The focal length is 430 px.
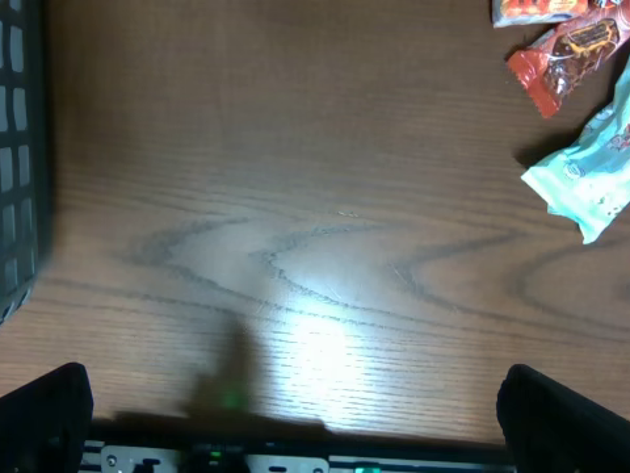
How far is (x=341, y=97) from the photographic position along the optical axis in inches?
12.54

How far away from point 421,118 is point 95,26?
9.78 inches

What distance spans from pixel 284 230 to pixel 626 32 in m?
0.28

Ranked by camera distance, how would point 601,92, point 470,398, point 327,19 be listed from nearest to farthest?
point 327,19 < point 601,92 < point 470,398

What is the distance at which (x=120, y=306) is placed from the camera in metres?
0.35

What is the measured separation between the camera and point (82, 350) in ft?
1.18

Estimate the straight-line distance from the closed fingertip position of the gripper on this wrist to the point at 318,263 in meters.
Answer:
0.26

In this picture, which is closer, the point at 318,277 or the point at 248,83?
the point at 248,83

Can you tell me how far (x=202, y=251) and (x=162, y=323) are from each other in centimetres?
7.5

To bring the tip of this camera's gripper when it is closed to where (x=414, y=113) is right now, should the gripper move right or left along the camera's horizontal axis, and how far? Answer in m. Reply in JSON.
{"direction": "right", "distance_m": 0.080}

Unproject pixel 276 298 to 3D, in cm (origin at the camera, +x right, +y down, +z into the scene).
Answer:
(-3.3, 5.2, 35.7)

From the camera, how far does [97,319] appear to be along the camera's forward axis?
0.35 metres

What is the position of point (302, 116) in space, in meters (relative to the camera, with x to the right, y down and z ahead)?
(-0.010, -0.090, 0.320)

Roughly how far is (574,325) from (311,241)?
238 millimetres

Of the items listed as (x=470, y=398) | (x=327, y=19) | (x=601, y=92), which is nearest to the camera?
(x=327, y=19)

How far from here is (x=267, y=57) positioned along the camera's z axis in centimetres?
30.9

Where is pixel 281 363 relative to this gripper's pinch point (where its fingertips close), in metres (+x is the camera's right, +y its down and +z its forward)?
(-0.024, 0.077, 0.277)

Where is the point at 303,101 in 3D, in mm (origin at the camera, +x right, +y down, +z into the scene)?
(-9, -100, 318)

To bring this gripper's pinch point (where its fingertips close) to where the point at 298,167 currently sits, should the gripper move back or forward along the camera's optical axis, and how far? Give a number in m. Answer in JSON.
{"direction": "forward", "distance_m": 0.235}

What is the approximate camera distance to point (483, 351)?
37.8 centimetres

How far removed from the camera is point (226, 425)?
385 millimetres

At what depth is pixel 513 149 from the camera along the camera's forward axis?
33.4cm

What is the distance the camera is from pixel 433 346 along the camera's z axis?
0.38 meters

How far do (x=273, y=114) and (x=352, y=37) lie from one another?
0.08 metres

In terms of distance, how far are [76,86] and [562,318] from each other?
0.43 meters

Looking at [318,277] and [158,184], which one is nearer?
[158,184]
